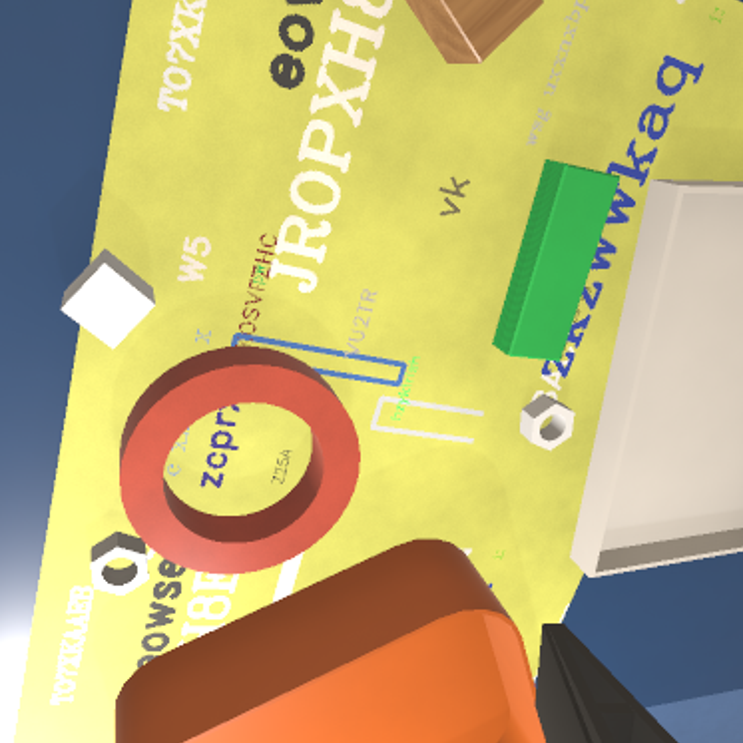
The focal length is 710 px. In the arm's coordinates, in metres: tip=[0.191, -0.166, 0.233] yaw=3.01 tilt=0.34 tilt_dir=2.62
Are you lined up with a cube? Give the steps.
Cube: pixel (108, 299)
Spot straight below the gripper: (154, 288)
Error right in the picture: about -0.019 m
Error up in the picture: about 0.005 m
Picture right, in the arm's axes = (cos(yaw), sin(yaw)) = (cos(3.01), sin(3.01)) = (-0.991, 0.131)
Picture up, in the arm's axes = (-sin(yaw), cos(yaw)) = (-0.131, -0.991)
Move = error right * picture right + error up * picture up = -0.019 * (-0.991, 0.131) + 0.005 * (-0.131, -0.991) = (0.018, -0.007) m
New position = tip + move = (0.191, -0.166) + (0.018, -0.007) = (0.209, -0.173) m
Length of the move = sqrt(0.018^2 + (-0.007)^2) = 0.019 m
Lined up (within 0.02 m)? 0.019 < 0.02, so yes
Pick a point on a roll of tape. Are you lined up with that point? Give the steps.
Roll of tape: pixel (263, 526)
Spot straight below the gripper: (154, 288)
Error right in the picture: about 0.039 m
Error up in the picture: about -0.124 m
Picture right, in the arm's axes = (cos(yaw), sin(yaw)) = (cos(3.01), sin(3.01)) = (-0.991, 0.131)
Picture up, in the arm's axes = (-sin(yaw), cos(yaw)) = (-0.131, -0.991)
Move = error right * picture right + error up * picture up = 0.039 * (-0.991, 0.131) + (-0.124) * (-0.131, -0.991) = (-0.022, 0.128) m
New position = tip + move = (0.191, -0.166) + (-0.022, 0.128) = (0.169, -0.038) m
Length of the move = sqrt((-0.022)^2 + 0.128^2) = 0.130 m
Lined up (within 0.02 m)? 0.130 >= 0.02, so no
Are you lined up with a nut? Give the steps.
Nut: pixel (120, 576)
Spot straight below the gripper: (154, 288)
Error right in the picture: about -0.033 m
Error up in the picture: about -0.145 m
Picture right, in the arm's axes = (cos(yaw), sin(yaw)) = (cos(3.01), sin(3.01)) = (-0.991, 0.131)
Picture up, in the arm's axes = (-sin(yaw), cos(yaw)) = (-0.131, -0.991)
Move = error right * picture right + error up * picture up = -0.033 * (-0.991, 0.131) + (-0.145) * (-0.131, -0.991) = (0.052, 0.139) m
New position = tip + move = (0.191, -0.166) + (0.052, 0.139) = (0.243, -0.027) m
Length of the move = sqrt(0.052^2 + 0.139^2) = 0.148 m
Lined up (within 0.02 m)? 0.148 >= 0.02, so no
